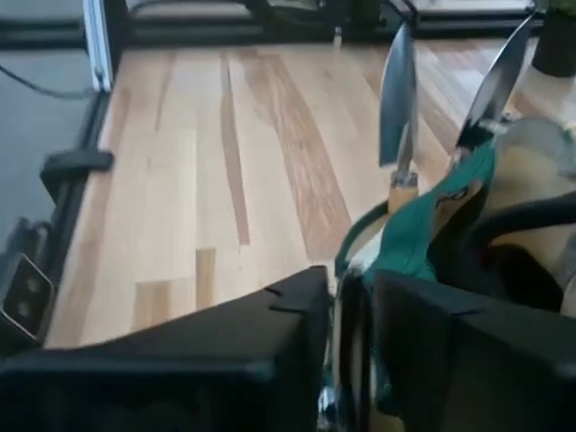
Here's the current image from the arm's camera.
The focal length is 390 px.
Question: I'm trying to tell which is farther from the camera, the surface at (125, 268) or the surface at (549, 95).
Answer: the surface at (549, 95)

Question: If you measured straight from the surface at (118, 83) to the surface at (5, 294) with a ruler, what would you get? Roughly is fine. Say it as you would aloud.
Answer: thirty-five centimetres

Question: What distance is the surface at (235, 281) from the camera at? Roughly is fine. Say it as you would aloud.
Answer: thirty centimetres

